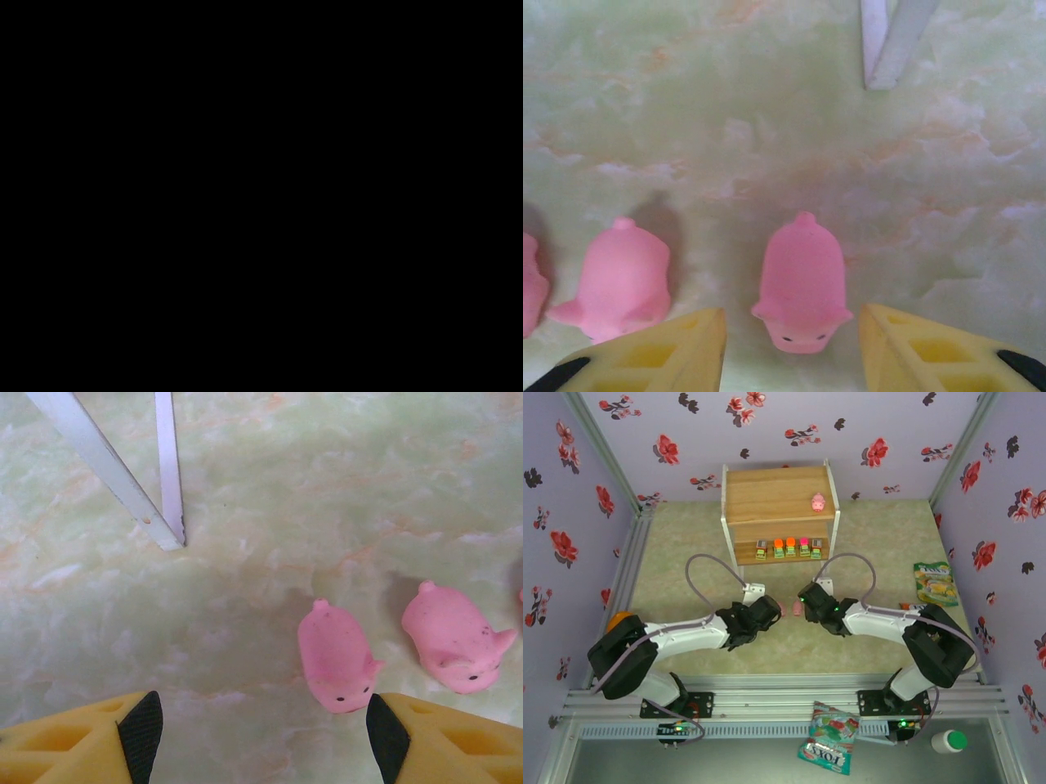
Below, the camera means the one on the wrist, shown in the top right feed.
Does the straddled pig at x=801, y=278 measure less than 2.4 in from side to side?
yes
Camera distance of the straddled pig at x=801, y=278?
10.6 cm or so.
